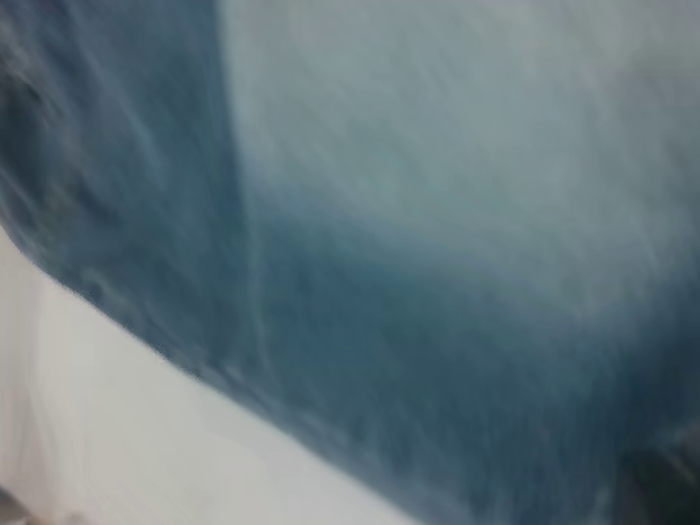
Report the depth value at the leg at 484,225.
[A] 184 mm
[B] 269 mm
A
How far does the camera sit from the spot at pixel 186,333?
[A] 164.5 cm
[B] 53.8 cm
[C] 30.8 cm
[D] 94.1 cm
C
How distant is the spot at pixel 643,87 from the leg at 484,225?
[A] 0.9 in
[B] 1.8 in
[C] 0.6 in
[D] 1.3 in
B
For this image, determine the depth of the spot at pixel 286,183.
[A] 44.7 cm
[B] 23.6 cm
B
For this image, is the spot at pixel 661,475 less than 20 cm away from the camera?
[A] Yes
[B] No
A
